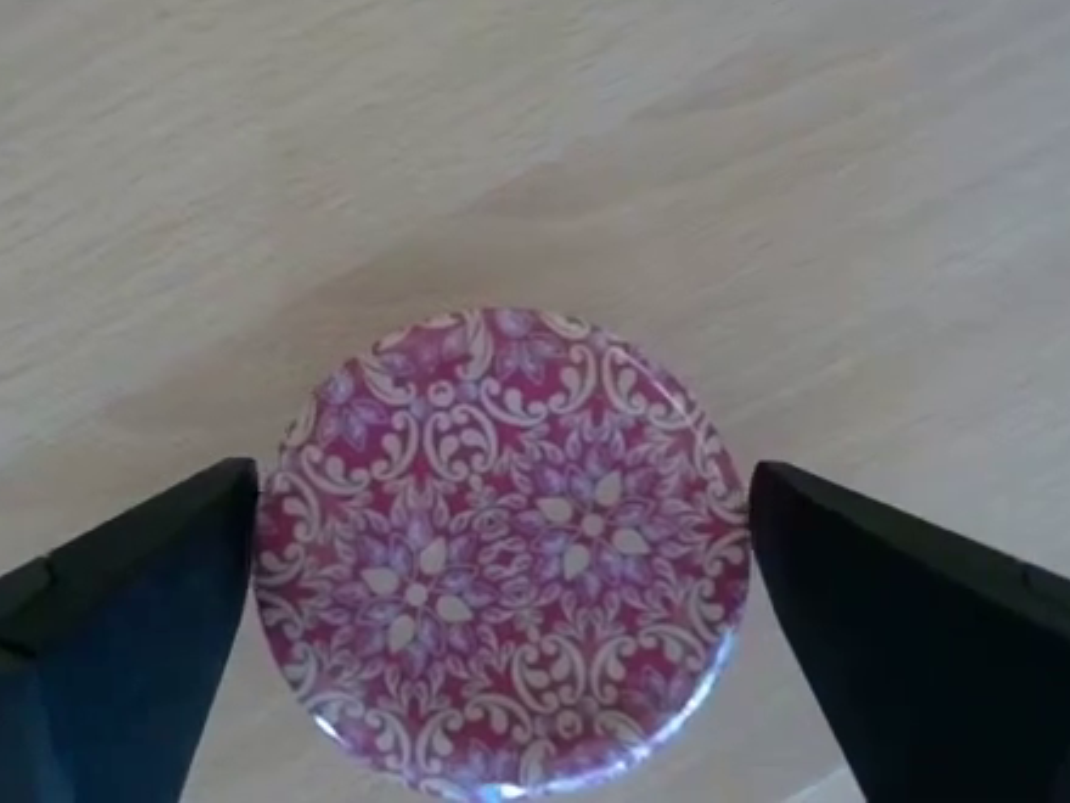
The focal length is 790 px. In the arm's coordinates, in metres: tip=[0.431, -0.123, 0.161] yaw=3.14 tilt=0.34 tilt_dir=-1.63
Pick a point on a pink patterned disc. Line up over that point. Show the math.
Pink patterned disc: at (497, 546)
Spot straight below the gripper: (516, 496)
Offset right in the picture ≈ -0.004 m
Offset up in the picture ≈ -0.003 m
Picture right, in the arm's axes = (cos(yaw), sin(yaw)) = (cos(3.14), sin(3.14)) = (-1.000, 0.002)
Picture up, in the arm's axes = (-sin(yaw), cos(yaw)) = (-0.002, -1.000)
Move = offset right × picture right + offset up × picture up = -0.004 × (-1.000, 0.002) + (-0.003) × (-0.002, -1.000) = (0.004, 0.003) m
Goal = tip + move = (0.431, -0.123) + (0.004, 0.003) = (0.435, -0.120) m
Length of the move = √(0.004² + 0.003²) = 0.005 m
Already lined up (within 0.02 m)? 0.005 < 0.02, so yes
